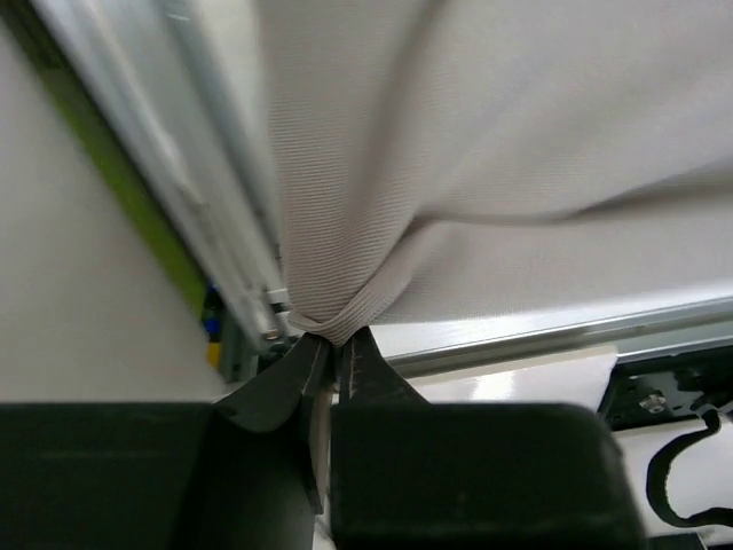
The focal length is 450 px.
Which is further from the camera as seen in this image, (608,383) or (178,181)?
(608,383)

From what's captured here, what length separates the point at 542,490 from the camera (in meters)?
0.030

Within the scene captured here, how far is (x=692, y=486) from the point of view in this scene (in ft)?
1.313

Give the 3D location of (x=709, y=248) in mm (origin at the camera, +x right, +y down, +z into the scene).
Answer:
(152, -14, 192)

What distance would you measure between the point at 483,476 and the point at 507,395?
0.268 meters

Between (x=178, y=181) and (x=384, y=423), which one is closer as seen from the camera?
(x=384, y=423)

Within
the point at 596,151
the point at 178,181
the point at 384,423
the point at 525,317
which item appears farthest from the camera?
the point at 525,317

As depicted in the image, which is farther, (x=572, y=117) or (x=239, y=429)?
(x=572, y=117)

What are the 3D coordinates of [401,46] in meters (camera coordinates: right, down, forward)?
(0.013, -0.067, 0.129)

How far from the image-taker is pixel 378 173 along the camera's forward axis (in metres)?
0.139

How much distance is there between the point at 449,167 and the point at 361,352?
78mm

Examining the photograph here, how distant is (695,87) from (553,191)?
5.4cm

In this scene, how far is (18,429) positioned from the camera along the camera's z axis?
0.109 feet

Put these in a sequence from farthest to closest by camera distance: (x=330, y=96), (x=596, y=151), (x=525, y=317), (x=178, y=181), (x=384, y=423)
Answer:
(x=525, y=317), (x=178, y=181), (x=596, y=151), (x=330, y=96), (x=384, y=423)

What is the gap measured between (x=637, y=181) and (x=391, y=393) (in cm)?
14.5

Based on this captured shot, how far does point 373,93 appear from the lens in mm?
135

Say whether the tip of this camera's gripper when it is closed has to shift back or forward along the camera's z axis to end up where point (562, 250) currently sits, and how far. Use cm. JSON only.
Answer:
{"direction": "forward", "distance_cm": 3.3}

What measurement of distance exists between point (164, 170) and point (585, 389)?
0.887ft

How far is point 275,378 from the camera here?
0.093 m

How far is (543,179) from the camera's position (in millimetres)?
165

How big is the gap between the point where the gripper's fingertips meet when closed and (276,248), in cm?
7.4

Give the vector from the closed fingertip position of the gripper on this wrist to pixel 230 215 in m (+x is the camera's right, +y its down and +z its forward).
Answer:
(-0.050, -0.044, 0.046)

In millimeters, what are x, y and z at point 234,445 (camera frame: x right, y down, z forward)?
(-11, 15, 40)

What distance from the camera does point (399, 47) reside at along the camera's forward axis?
130 mm

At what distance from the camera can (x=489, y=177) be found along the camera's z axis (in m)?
0.163

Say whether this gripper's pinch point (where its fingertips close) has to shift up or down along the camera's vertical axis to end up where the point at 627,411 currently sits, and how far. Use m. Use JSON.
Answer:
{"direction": "down", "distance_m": 0.075}

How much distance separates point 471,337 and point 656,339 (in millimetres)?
116
